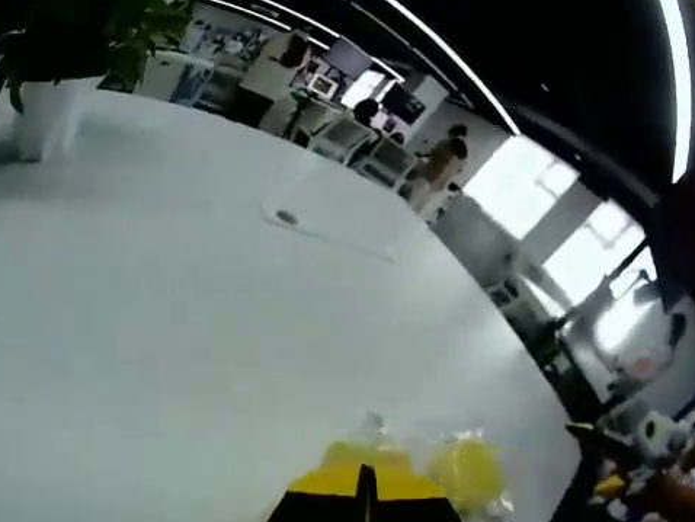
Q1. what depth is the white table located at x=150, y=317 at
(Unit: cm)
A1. Relative to the camera, the white table located at x=150, y=317 sits at a depth of 21.5 centimeters.

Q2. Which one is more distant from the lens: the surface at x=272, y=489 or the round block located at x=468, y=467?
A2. For the surface at x=272, y=489 versus the round block located at x=468, y=467, the deeper object is the round block located at x=468, y=467.

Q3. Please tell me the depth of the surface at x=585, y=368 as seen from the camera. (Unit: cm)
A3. From where the picture was taken, the surface at x=585, y=368 is about 66.0 centimeters away.

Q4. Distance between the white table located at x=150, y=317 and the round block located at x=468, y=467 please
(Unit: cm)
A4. The actual distance between the white table located at x=150, y=317 and the round block located at x=468, y=467 is close to 32.0 centimeters.

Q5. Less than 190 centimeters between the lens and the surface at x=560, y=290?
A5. no

